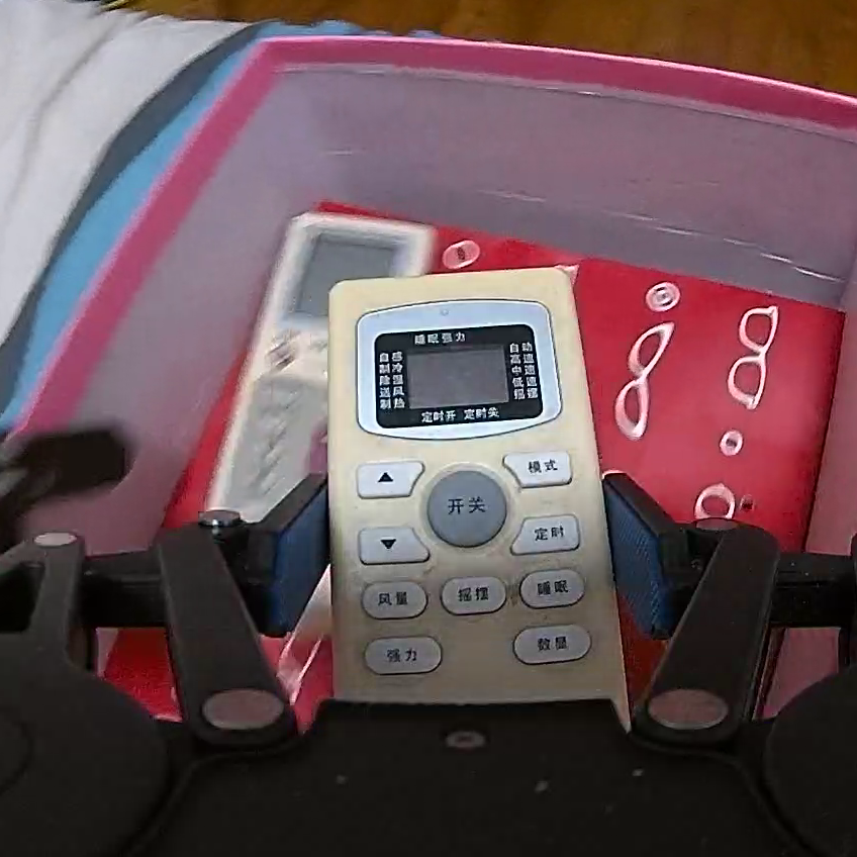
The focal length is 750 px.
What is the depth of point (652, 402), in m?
0.235
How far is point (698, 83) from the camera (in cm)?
19.0
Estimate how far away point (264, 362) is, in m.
0.256
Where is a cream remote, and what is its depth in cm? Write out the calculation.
Pixel: (469, 482)
Edge pixels: (330, 501), (600, 493)
Span in pixels = √((600 − 330)² + (501 − 493)²) = 270 px
Physical span ≈ 4.5 cm
Depth = focal length × physical span / span in pixels = 750 × 4.5 / 270 = 12.5 cm
